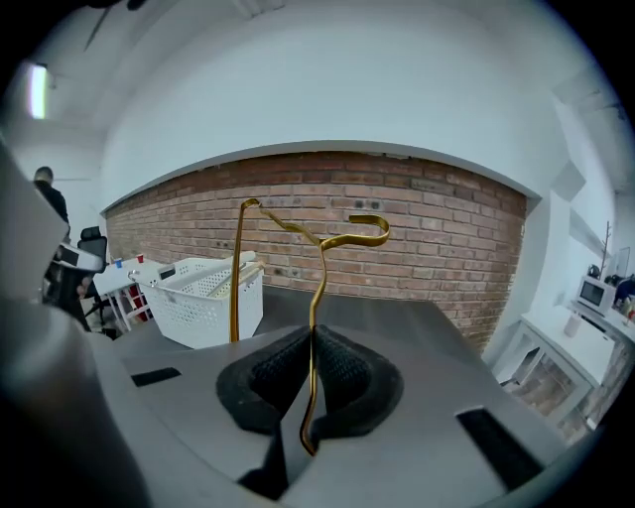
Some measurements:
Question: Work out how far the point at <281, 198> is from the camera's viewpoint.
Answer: ~70.3 centimeters

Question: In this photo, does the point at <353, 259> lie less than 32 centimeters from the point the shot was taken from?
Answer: no

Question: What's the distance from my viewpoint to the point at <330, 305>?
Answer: ~64.5 centimeters

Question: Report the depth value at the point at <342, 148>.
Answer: ~54.2 centimeters

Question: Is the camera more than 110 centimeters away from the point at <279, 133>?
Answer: no

